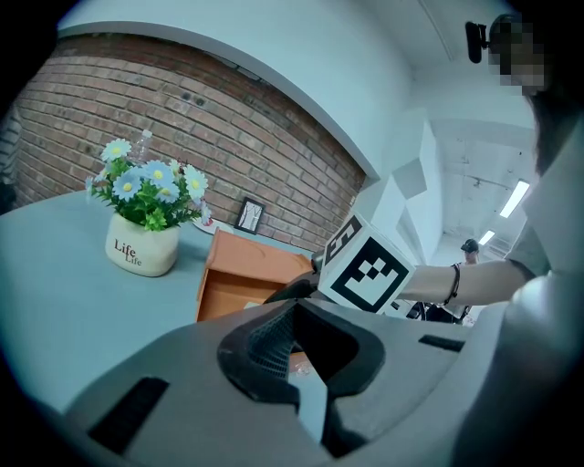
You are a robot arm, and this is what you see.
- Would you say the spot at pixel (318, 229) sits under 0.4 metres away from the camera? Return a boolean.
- False
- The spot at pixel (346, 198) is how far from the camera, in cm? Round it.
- The spot at pixel (346, 198) sits about 91 centimetres away.
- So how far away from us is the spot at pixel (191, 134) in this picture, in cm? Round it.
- It's 41 centimetres away.
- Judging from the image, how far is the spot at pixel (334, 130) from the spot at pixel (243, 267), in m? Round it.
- approx 0.77 metres
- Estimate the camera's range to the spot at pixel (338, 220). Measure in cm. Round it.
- Somewhere near 95 centimetres.
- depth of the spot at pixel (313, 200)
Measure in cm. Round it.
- The depth is 79 centimetres.
